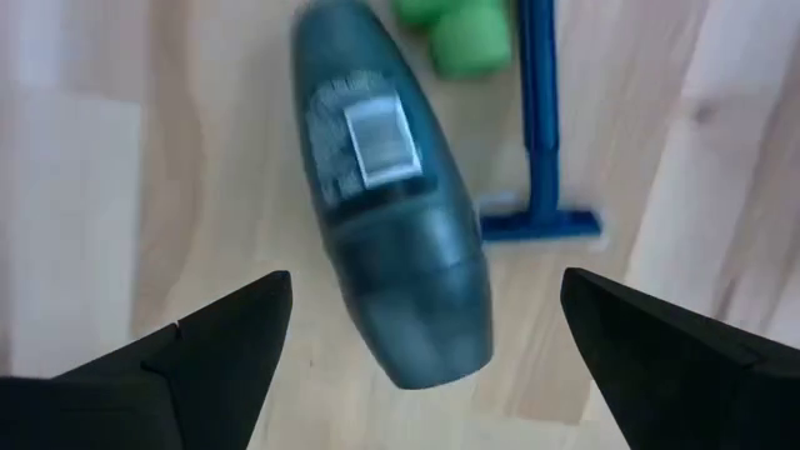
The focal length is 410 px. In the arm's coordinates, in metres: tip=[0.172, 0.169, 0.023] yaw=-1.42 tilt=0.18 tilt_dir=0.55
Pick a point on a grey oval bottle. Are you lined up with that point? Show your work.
Grey oval bottle: pixel (390, 231)
Going straight down, the gripper lands at: (437, 292)
Gap right in the picture ≈ -0.011 m
Gap up in the picture ≈ 0.018 m
Picture right, in the arm's axes = (cos(yaw), sin(yaw)) = (cos(-1.42), sin(-1.42)) = (0.150, -0.989)
Picture up, in the arm's axes = (-sin(yaw), cos(yaw)) = (0.989, 0.150)
Move = gap right × picture right + gap up × picture up = -0.011 × (0.150, -0.989) + 0.018 × (0.989, 0.150) = (0.016, 0.014) m
Goal = tip + move = (0.172, 0.169) + (0.016, 0.014) = (0.188, 0.183) m
Length of the move = √(0.016² + 0.014²) = 0.021 m
Lined up (within 0.02 m)? 0.021 ≥ 0.02, so no
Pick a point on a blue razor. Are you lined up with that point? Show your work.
Blue razor: pixel (539, 125)
Going straight down, the gripper lands at: (437, 292)
Gap right in the picture ≈ 0.032 m
Gap up in the picture ≈ 0.045 m
Picture right, in the arm's axes = (cos(yaw), sin(yaw)) = (cos(-1.42), sin(-1.42)) = (0.150, -0.989)
Picture up, in the arm's axes = (-sin(yaw), cos(yaw)) = (0.989, 0.150)
Move = gap right × picture right + gap up × picture up = 0.032 × (0.150, -0.989) + 0.045 × (0.989, 0.150) = (0.049, -0.025) m
Goal = tip + move = (0.172, 0.169) + (0.049, -0.025) = (0.221, 0.144) m
Length of the move = √(0.049² + (-0.025)²) = 0.055 m
Lined up (within 0.02 m)? 0.055 ≥ 0.02, so no
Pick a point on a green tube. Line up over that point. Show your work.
Green tube: pixel (453, 29)
Going straight down, the gripper lands at: (437, 292)
Gap right in the picture ≈ 0.004 m
Gap up in the picture ≈ 0.071 m
Picture right, in the arm's axes = (cos(yaw), sin(yaw)) = (cos(-1.42), sin(-1.42)) = (0.150, -0.989)
Picture up, in the arm's axes = (-sin(yaw), cos(yaw)) = (0.989, 0.150)
Move = gap right × picture right + gap up × picture up = 0.004 × (0.150, -0.989) + 0.071 × (0.989, 0.150) = (0.071, 0.007) m
Goal = tip + move = (0.172, 0.169) + (0.071, 0.007) = (0.243, 0.176) m
Length of the move = √(0.071² + 0.007²) = 0.071 m
Lined up already (within 0.02 m)? 0.071 ≥ 0.02, so no
